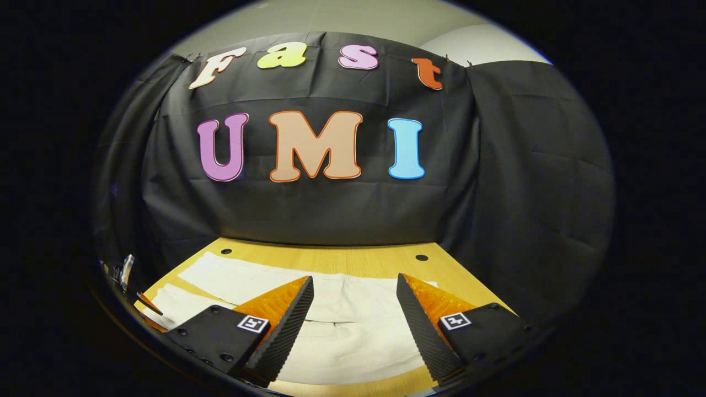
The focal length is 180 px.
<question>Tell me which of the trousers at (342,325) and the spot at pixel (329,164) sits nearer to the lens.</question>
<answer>trousers at (342,325)</answer>
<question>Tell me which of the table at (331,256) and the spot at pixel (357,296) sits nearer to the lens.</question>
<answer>spot at pixel (357,296)</answer>
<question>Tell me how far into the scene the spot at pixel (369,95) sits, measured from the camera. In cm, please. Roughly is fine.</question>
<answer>53</answer>
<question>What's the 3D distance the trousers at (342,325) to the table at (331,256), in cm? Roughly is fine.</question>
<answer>31</answer>
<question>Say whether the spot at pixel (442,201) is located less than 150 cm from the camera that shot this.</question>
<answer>yes</answer>
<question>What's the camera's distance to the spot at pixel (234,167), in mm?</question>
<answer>514</answer>
